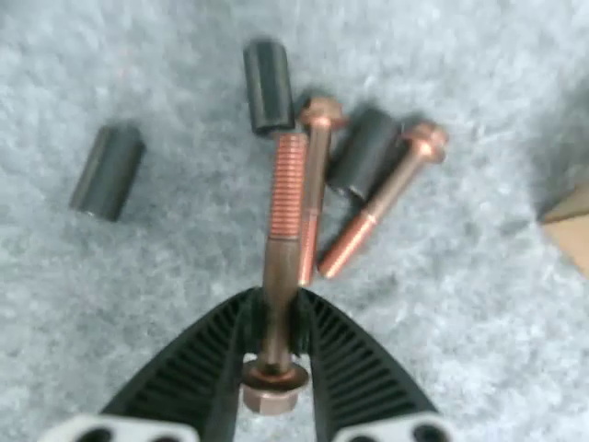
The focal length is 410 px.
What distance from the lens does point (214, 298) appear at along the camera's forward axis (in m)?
0.162

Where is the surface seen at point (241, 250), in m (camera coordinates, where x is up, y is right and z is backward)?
(-0.012, -0.025, -0.165)

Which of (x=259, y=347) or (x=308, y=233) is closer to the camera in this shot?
(x=259, y=347)

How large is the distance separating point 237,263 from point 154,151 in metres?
0.057

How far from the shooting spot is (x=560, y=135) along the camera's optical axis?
0.178 m

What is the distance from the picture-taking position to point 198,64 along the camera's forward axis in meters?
0.174

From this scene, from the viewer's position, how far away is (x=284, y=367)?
120 mm

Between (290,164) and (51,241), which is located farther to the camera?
(51,241)

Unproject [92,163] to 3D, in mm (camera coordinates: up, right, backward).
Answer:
(21, -79, -154)

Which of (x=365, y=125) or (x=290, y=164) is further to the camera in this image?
(x=365, y=125)

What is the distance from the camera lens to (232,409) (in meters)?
0.095

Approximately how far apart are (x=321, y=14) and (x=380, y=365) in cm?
14.9

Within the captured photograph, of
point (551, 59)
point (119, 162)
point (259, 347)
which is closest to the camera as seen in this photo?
point (259, 347)

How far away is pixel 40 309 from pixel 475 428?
172 mm

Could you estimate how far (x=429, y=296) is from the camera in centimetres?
16.6

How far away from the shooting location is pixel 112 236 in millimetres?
163

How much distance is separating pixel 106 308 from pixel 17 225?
1.87 inches

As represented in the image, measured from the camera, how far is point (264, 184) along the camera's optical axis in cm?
16.9

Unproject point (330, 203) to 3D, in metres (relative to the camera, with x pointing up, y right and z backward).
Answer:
(0.008, 0.010, -0.169)

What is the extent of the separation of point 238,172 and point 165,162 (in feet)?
0.098

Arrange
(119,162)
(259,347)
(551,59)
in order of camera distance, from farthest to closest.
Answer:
(551,59)
(119,162)
(259,347)

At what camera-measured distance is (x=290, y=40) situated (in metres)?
0.177

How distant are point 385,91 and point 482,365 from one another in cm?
11.8
